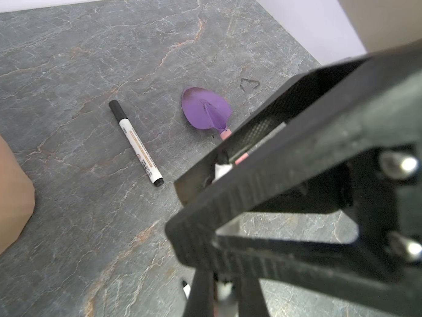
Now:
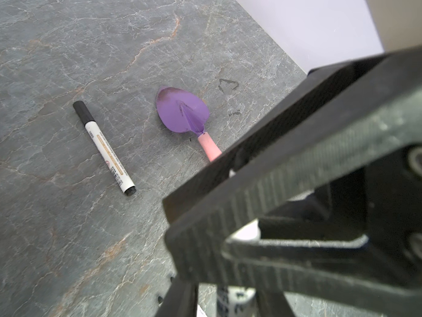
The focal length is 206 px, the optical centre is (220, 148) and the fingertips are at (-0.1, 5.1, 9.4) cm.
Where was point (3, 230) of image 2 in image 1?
[53, 212]
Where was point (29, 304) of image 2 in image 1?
[74, 276]
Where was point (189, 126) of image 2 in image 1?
[213, 123]
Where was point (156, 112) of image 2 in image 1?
[182, 110]
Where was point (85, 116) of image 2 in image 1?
[119, 114]
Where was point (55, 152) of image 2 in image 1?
[94, 146]
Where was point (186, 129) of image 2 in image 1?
[209, 126]
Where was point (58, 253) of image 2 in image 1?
[97, 234]
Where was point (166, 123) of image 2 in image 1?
[190, 121]
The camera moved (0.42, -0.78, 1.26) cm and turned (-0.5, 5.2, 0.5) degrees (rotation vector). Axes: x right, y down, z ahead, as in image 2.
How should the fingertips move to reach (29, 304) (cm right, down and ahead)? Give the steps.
In image 1: (74, 276)
Lens distortion: small, but non-square pixels can throw off triangulation
Depth ≈ 18.3 cm
Right of the camera ≈ -17.1 cm
Down from the camera ≈ 12.9 cm
Offset = (right, down, depth) - fingertips = (-17.1, 12.9, 18.3) - (-0.1, 5.1, 9.4) = (-17.0, 7.8, 8.9) cm
Between the fingers? no
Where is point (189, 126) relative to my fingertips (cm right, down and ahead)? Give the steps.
In image 1: (213, 123)
Lens distortion: small
Corrected for the turn = (213, 123) rotated by (0.5, -5.2, -0.5) degrees = (194, 121)
Shift in x = 194 - 189 = 5 px, too small to triangulate
Depth ≈ 29.5 cm
Right of the camera ≈ -4.4 cm
Down from the camera ≈ -3.0 cm
Offset = (right, down, depth) - fingertips = (-4.4, -3.0, 29.5) - (-0.1, 5.1, 9.4) = (-4.3, -8.1, 20.1) cm
Between the fingers? no
